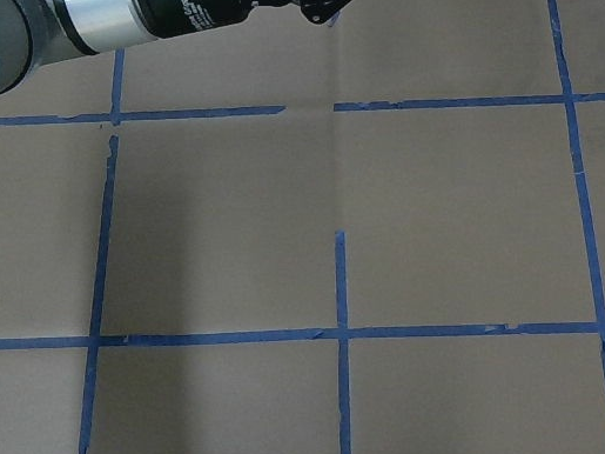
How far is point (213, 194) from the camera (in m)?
0.849
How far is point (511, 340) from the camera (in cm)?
77.4
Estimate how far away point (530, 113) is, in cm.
86.7
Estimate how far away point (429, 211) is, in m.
0.833
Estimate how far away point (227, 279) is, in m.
0.811
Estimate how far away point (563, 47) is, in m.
0.900
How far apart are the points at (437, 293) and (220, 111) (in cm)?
29.9
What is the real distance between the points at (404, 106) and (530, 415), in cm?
32.8
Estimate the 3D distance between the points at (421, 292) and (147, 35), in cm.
41.3
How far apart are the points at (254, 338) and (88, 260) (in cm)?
18.8
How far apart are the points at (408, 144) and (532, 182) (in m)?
0.133
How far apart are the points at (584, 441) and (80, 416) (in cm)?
46.2
